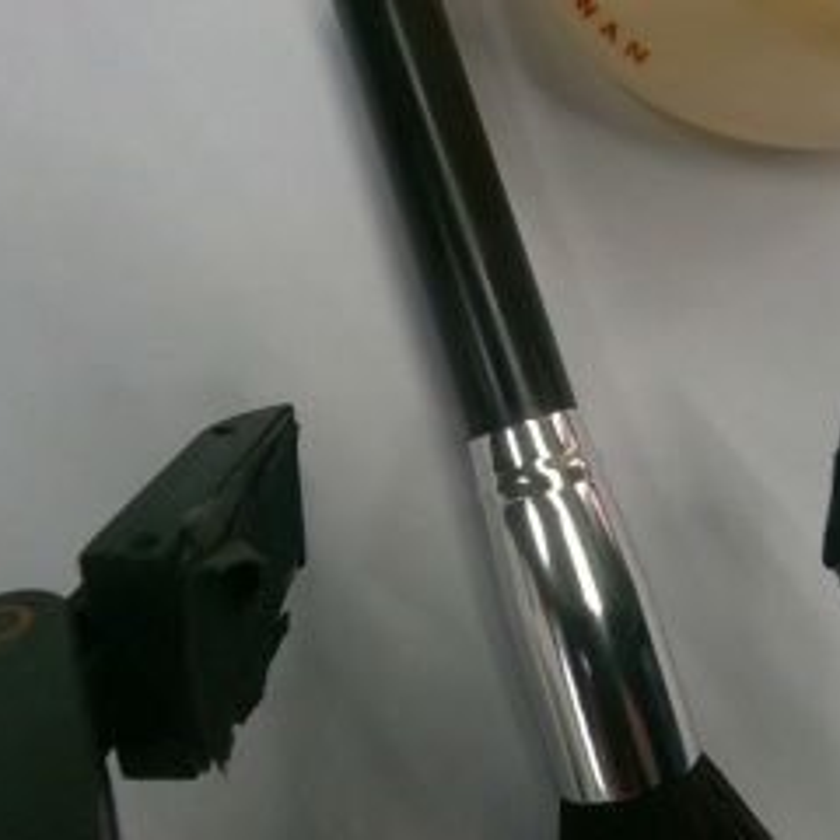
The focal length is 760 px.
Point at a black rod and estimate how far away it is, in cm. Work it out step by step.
Position in the image: (498, 341)
Edges: (406, 219), (503, 189)
Span in the image = √((503 - 406)² + (219 - 189)²) = 102 px
Physical span ≈ 1.4 cm
Distance = focal length × physical span / span in the image = 760 × 1.4 / 102 = 10.4 cm
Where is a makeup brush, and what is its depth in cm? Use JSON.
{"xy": [642, 789], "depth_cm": 9.7}
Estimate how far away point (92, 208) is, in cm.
11.9
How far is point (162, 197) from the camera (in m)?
0.12
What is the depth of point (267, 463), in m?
0.08
